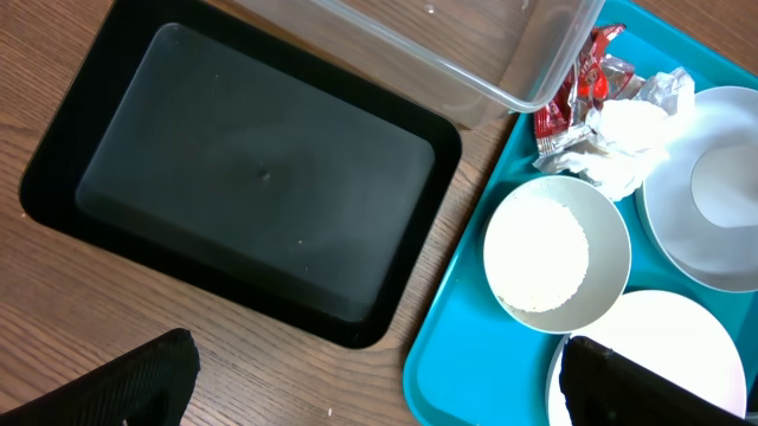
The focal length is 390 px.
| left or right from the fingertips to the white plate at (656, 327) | right |
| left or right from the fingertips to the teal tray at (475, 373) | right |
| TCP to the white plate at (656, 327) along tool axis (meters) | 0.195 |
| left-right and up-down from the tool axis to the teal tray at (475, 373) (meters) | right by 0.082, down by 0.194 |
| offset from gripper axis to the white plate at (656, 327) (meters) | right by 0.250, down by 0.171 |
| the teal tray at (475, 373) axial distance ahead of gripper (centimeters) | 16.4 |
